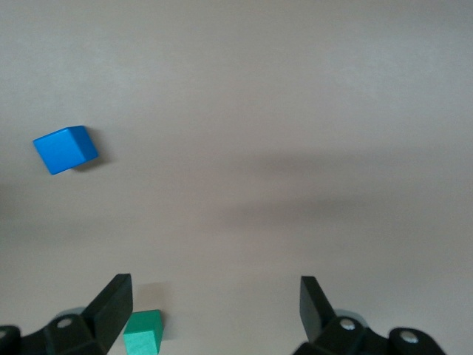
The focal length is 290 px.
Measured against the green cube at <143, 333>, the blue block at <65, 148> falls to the left in the image.
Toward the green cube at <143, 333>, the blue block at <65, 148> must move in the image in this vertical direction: down.
